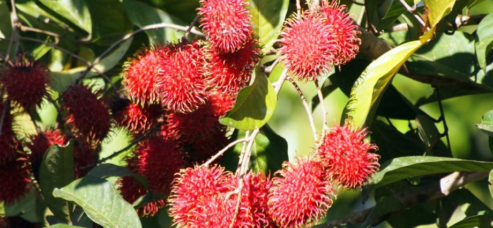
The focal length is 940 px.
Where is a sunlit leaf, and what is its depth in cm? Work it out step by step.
Position in the image: (57, 177)
Edge pixels: (55, 215), (58, 145)
Size in the image = √((58 − 55)² + (215 − 145)²) = 70 px
True size ≈ 6.2 cm
Distance from the camera = focal length × true size ÷ size in the image = 940 × 6.2 ÷ 70 = 83.3 cm
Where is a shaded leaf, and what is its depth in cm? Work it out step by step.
Position in the image: (375, 83)
Edge pixels: (342, 122), (427, 33)
Size in the image = √((427 − 342)² + (122 − 33)²) = 123 px
True size ≈ 9.9 cm
Distance from the camera = focal length × true size ÷ size in the image = 940 × 9.9 ÷ 123 = 75.7 cm
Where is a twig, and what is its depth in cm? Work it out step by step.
Position in the image: (415, 196)
Edge pixels: (314, 226), (487, 173)
Size in the image = √((487 − 314)² + (226 − 173)²) = 181 px
True size ≈ 16.0 cm
Distance from the camera = focal length × true size ÷ size in the image = 940 × 16.0 ÷ 181 = 83.1 cm
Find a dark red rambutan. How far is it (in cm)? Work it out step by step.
Position in the image: (182, 76)
Edge pixels: (181, 112), (183, 39)
Size in the image = √((183 − 181)² + (112 − 39)²) = 73 px
True size ≈ 5.9 cm
Distance from the camera = focal length × true size ÷ size in the image = 940 × 5.9 ÷ 73 = 76.0 cm
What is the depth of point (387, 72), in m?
0.748
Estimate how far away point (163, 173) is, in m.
0.820
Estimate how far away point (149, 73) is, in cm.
79.5
